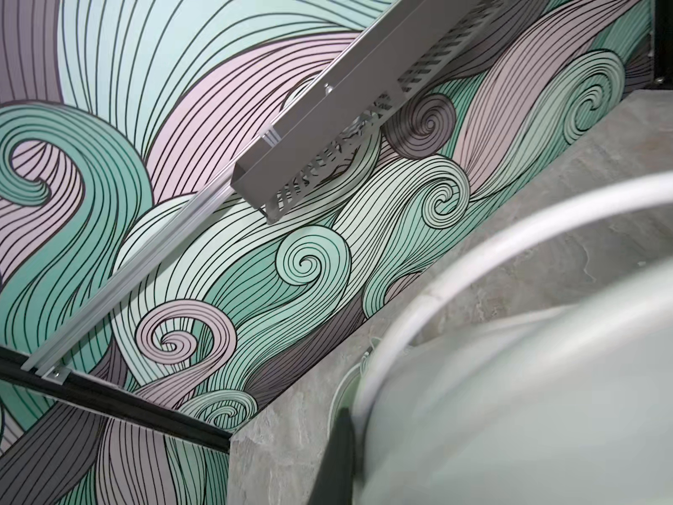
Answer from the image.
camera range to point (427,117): 19 inches
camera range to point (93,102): 15 inches
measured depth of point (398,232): 23 inches
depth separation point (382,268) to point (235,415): 4 inches
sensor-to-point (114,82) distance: 15 inches
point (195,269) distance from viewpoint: 21 inches
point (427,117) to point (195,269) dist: 19 inches
